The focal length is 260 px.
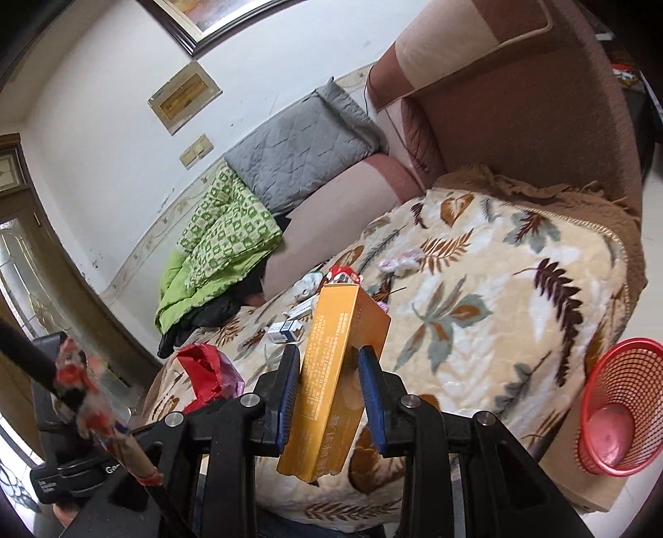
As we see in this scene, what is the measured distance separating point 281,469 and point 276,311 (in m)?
0.692

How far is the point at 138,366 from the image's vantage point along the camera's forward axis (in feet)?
3.694

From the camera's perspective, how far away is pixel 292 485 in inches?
11.19

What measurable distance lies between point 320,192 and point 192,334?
746 millimetres

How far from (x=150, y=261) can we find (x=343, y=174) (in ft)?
3.544

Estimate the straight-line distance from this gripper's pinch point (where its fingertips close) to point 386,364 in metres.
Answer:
0.257

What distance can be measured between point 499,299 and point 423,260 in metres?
0.221

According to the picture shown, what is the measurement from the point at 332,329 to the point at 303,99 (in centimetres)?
109.7

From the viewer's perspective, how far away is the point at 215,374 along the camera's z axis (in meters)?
0.175

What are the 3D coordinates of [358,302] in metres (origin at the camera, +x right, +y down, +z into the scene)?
(0.015, 0.008, 0.122)

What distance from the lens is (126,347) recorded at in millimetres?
1112

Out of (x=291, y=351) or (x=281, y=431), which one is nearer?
(x=281, y=431)

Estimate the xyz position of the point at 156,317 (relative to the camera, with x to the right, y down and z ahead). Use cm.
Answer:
(-72.7, 13.1, 90.4)

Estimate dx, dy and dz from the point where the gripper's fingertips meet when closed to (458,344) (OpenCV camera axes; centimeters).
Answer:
(17.4, 4.0, 17.3)

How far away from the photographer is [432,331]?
1.146 ft

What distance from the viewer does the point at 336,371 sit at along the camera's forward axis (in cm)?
10.8

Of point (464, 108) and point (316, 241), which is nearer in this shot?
point (464, 108)

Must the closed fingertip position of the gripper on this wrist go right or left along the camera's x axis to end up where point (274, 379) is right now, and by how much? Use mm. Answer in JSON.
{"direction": "left", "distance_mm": 22}

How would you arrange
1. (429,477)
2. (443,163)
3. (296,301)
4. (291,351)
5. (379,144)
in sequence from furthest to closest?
1. (379,144)
2. (443,163)
3. (296,301)
4. (291,351)
5. (429,477)

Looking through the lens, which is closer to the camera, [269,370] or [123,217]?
[269,370]

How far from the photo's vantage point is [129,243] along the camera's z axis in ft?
3.512

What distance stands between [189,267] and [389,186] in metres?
0.884

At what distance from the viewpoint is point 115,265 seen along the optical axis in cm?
110.0

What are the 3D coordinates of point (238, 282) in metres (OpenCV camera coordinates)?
(-0.333, -0.017, 0.913)

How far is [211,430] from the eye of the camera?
6.6 centimetres

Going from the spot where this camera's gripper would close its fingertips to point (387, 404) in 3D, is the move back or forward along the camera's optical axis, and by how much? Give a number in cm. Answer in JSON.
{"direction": "back", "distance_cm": 5.4}

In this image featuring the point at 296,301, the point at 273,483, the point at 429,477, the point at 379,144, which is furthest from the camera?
the point at 379,144
